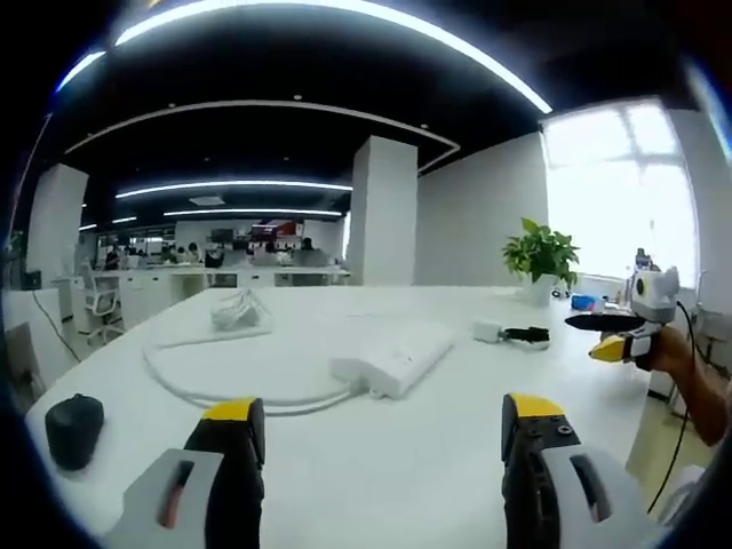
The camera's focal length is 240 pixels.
Prompt: How far does the camera sit from the spot at pixel (403, 392) (inches)?
Response: 9.0 inches

Prompt: What's the range from the camera to the spot at pixel (523, 223) (inches)?
Response: 37.6 inches

Prompt: camera to the spot at pixel (257, 421) distance pls
Use inches.
Response: 3.3 inches

Prompt: whether the spot at pixel (437, 271) is farther from the viewer than the spot at pixel (374, 217)
Reply YES or NO.
Response: YES

Prompt: Estimate the distance between the camera and the spot at pixel (350, 452). Use inches.
Response: 5.8 inches

